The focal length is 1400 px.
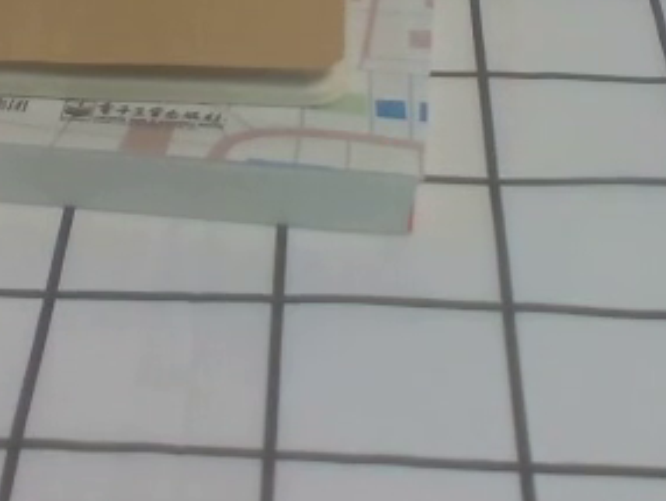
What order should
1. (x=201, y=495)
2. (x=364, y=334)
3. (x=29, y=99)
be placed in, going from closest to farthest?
(x=201, y=495) → (x=364, y=334) → (x=29, y=99)

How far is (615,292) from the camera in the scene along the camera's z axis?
30.3cm

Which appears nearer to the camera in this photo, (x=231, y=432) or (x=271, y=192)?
(x=231, y=432)

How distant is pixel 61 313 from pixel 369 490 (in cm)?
7.7

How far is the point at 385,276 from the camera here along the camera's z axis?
0.305 metres

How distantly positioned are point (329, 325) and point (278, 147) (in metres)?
0.042

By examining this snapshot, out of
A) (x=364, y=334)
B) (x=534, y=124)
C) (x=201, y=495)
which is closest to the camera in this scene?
(x=201, y=495)

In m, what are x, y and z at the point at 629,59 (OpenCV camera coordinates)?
(0.076, -0.049, 0.361)

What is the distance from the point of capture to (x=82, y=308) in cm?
29.6

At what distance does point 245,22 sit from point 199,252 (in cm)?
5.6

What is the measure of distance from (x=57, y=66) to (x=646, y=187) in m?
0.137

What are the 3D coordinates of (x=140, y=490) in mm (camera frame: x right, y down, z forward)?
(-36, 45, 264)

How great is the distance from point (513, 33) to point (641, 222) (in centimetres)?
7.3

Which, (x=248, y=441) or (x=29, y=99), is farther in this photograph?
(x=29, y=99)

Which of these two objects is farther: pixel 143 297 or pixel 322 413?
pixel 143 297

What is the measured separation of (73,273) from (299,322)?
0.051 m

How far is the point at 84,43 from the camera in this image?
0.318m

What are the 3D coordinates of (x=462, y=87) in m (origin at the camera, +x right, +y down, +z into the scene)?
(0.032, -0.041, 0.351)

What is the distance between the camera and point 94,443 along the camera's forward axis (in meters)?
0.272

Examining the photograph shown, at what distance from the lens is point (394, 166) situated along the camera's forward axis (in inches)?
11.98

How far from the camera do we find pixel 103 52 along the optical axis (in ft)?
1.035

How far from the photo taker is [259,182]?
0.308 metres

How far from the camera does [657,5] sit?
378mm
